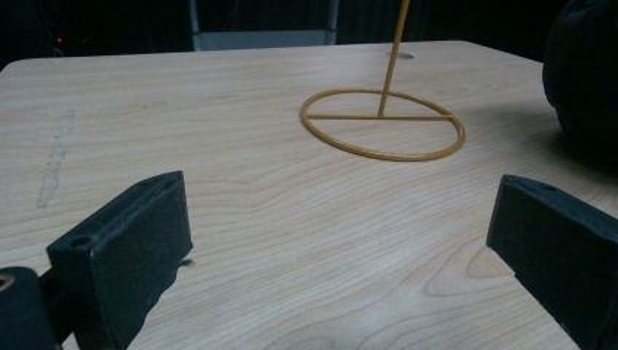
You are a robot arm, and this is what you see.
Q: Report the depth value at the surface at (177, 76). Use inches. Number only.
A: 15.5
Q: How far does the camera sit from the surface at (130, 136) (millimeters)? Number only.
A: 262
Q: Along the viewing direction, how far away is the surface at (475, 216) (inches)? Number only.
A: 8.0
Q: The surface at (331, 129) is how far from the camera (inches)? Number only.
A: 11.5
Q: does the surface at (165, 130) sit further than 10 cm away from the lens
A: yes
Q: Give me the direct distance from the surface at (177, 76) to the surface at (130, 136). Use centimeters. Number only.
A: 16.0
